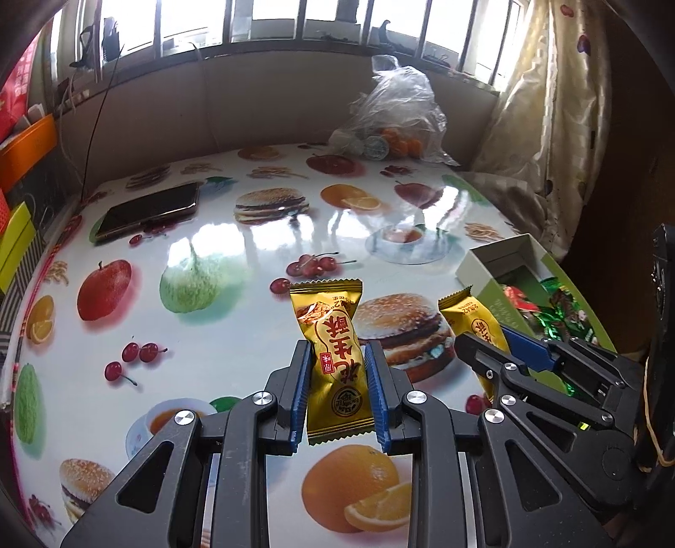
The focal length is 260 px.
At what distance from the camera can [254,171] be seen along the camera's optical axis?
0.36m

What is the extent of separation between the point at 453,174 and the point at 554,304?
1.084 ft

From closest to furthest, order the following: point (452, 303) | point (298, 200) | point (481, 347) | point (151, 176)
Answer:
point (481, 347), point (452, 303), point (298, 200), point (151, 176)

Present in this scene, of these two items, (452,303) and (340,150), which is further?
(340,150)

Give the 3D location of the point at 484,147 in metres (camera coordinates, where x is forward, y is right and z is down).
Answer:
(0.577, 0.423, -0.385)

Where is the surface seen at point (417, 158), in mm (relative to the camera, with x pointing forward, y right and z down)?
(453, 161, -247)

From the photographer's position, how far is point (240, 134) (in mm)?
426

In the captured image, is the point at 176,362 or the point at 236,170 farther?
the point at 236,170

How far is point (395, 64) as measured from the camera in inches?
12.36

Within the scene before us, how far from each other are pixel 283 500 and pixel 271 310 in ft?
0.48

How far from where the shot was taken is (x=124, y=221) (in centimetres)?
25.3

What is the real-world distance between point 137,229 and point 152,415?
236mm

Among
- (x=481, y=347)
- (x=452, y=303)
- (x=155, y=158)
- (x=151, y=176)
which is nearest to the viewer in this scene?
(x=481, y=347)

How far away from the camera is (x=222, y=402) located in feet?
0.51

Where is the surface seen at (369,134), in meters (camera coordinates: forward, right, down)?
(0.407, 0.061, -0.266)

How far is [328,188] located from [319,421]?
30.9 cm

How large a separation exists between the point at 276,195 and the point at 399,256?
0.18 m

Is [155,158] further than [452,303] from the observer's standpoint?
Yes

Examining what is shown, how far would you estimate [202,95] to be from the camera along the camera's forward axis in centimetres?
34.3

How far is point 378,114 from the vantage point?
1.216 feet

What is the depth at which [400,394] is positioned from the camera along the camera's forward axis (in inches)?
3.15

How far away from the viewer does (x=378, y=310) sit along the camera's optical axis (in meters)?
0.22

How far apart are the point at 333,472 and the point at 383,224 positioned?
0.26 metres
